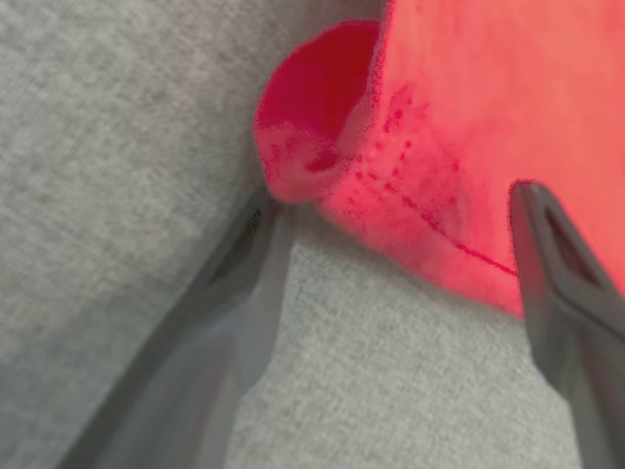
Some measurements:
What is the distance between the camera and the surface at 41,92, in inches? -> Looks like 3.0 in.
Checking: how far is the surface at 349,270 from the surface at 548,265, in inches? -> The distance is about 1.6 in.
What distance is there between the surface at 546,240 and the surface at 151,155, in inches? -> Approximately 2.3 in.
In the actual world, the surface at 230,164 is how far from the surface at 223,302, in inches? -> Estimated: 0.9 in.
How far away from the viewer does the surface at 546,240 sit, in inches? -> 3.5 in or so.
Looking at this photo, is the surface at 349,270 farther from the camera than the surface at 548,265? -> Yes.
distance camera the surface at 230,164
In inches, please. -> Estimated at 3.8 in.
